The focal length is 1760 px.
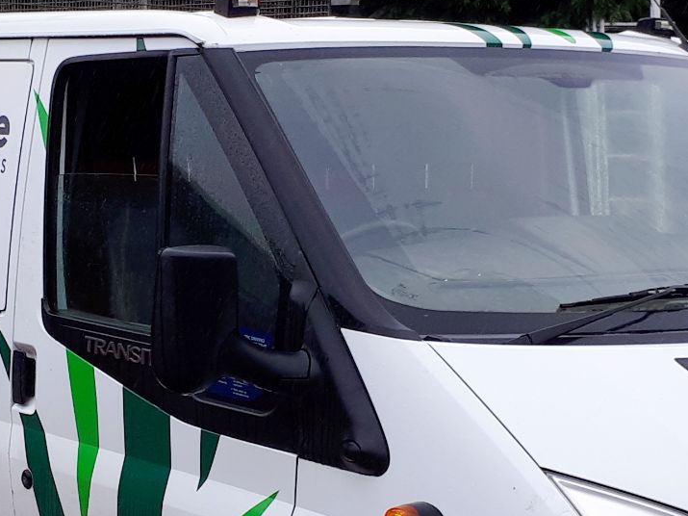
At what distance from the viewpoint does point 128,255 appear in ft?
14.2

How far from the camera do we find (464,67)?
14.4ft

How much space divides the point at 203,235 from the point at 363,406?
69 cm

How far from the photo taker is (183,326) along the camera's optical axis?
3.71 meters

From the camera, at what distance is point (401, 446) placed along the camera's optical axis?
11.7ft

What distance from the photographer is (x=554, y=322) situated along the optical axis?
3.78 m

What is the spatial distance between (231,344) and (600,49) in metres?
1.47

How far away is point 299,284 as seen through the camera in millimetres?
3820

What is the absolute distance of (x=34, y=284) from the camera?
4574mm

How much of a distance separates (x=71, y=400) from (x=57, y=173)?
595 mm

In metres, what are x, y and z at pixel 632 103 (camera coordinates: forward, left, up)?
(4.55, -0.74, 0.39)

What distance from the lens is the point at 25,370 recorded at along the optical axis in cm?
460

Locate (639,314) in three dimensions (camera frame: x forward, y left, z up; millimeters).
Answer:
(3856, -643, -124)

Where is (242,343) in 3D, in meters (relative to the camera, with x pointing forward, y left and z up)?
(3.82, 0.22, -0.19)

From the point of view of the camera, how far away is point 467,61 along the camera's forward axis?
173 inches
